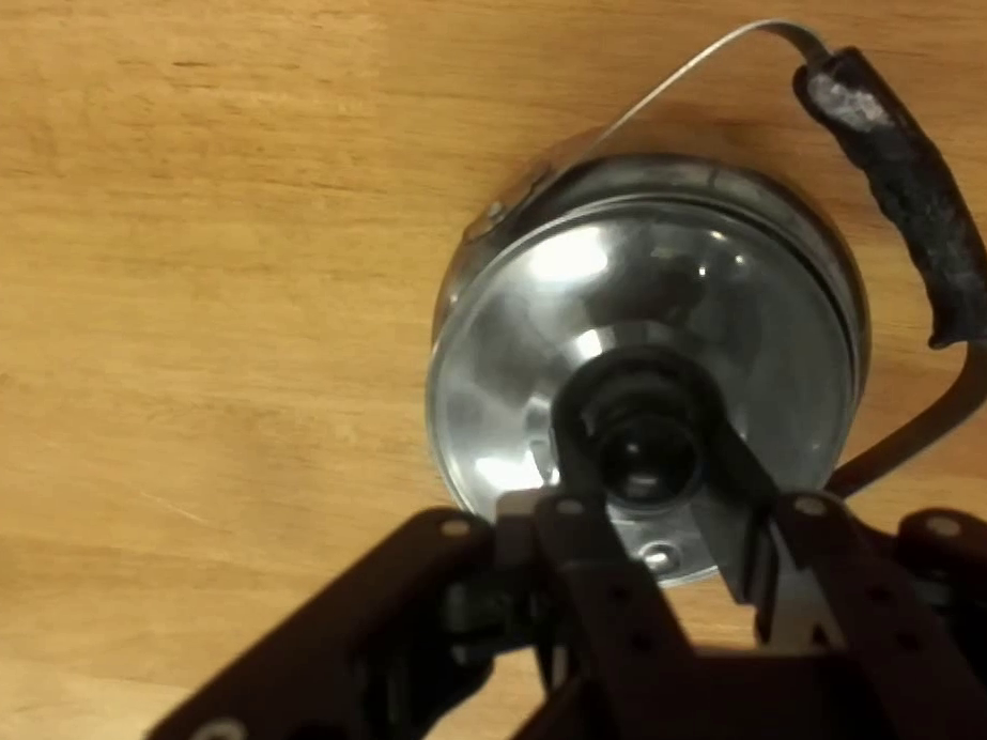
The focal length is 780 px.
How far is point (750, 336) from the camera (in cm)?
17.3
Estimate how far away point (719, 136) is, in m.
0.210
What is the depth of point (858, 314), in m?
0.182
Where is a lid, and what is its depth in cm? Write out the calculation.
Position in the image: (645, 271)
Opposite edges: (430, 370), (844, 331)
Size in the image = sqrt((844 - 430)^2 + (370 - 331)^2) = 416 px
Actual size: about 9.4 cm
Depth = focal length * actual size / size in the image = 780 * 9.4 / 416 = 17.6 cm
